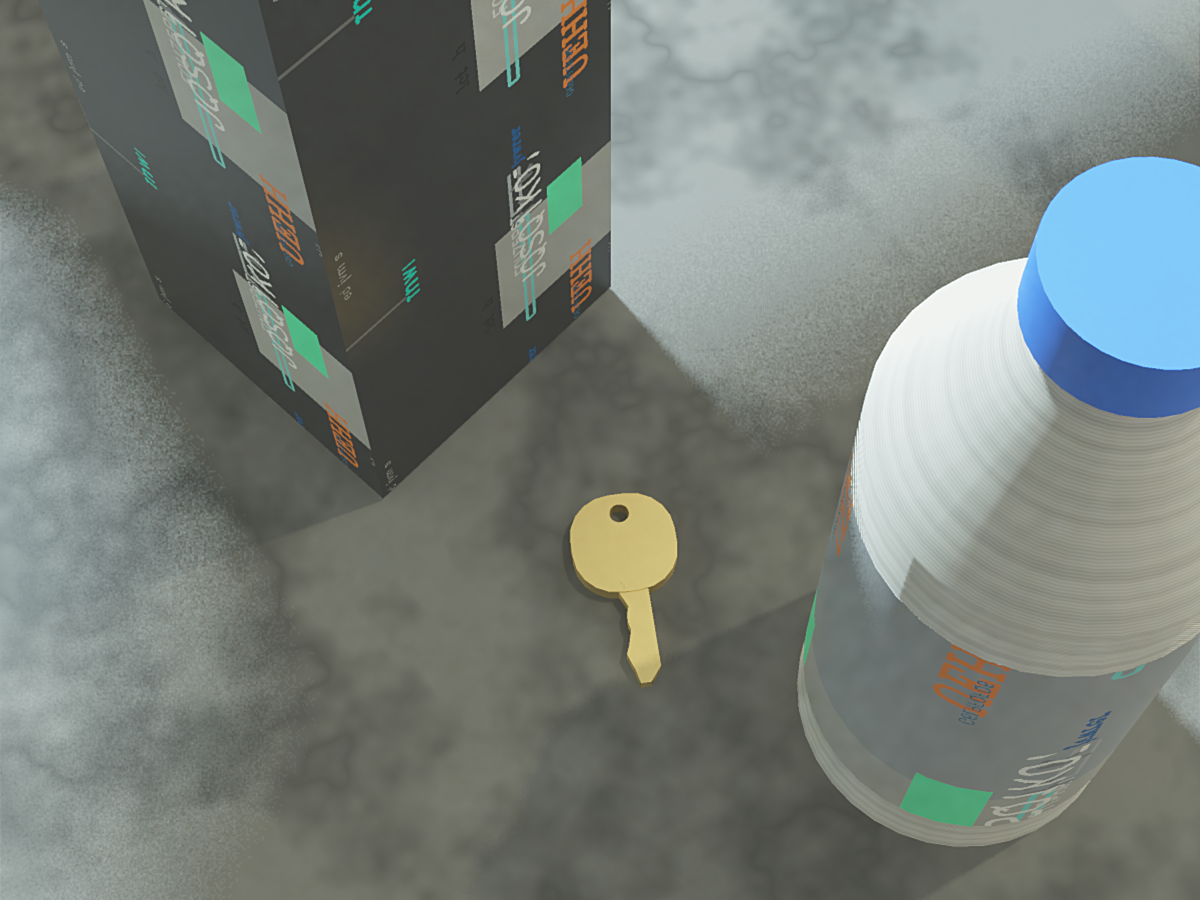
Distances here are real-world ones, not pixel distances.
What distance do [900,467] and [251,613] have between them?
0.17 meters

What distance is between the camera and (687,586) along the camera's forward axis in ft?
1.33

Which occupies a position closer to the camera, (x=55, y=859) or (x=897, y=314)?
(x=55, y=859)

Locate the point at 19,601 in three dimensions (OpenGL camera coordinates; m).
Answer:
(-0.116, -0.030, -0.404)

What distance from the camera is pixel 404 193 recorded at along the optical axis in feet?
1.09

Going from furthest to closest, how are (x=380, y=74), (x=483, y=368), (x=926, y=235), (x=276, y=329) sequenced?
(x=926, y=235) → (x=483, y=368) → (x=276, y=329) → (x=380, y=74)

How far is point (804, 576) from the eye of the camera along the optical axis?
40.6 centimetres

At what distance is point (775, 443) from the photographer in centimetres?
41.8

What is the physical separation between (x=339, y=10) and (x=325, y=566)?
151mm

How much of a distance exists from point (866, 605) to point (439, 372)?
0.374ft

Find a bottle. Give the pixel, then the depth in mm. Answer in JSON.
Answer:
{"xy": [1018, 522], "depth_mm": 271}

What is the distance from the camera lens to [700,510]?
0.41 meters

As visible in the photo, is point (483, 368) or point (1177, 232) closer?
point (1177, 232)

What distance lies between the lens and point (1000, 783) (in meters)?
0.34

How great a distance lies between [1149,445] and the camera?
10.21 inches

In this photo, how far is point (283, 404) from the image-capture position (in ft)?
1.37

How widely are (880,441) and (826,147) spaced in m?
0.17

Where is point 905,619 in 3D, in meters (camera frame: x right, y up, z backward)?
(0.046, -0.025, -0.302)
